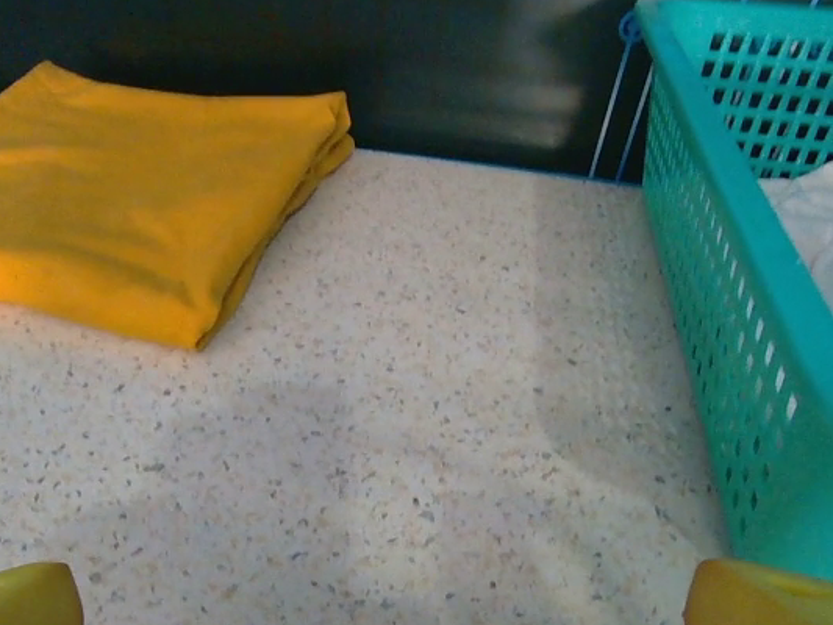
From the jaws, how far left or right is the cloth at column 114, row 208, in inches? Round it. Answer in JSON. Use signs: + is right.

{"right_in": -5}

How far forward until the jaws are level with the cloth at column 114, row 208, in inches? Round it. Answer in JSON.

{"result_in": 10}

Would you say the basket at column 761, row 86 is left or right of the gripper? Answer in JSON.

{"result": "right"}

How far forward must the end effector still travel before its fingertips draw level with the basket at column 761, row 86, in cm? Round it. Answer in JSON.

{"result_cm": 32}

